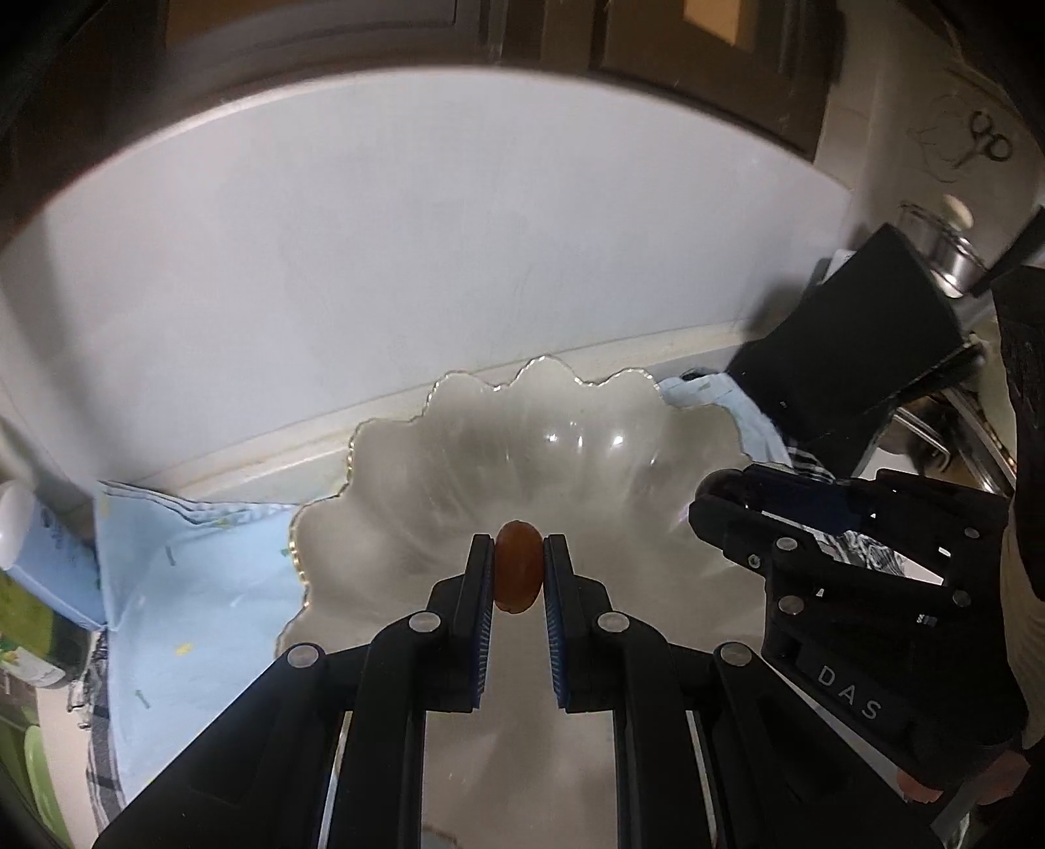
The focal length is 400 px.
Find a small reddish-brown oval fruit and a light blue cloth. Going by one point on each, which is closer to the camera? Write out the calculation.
Small reddish-brown oval fruit: at (520, 546), depth ≈ 11.5 cm
Light blue cloth: at (201, 588), depth ≈ 18.5 cm
Compare the depths: 11.5 < 18.5
Closer: small reddish-brown oval fruit
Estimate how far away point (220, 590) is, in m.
0.188
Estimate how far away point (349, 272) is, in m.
0.171
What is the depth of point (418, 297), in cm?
20.0
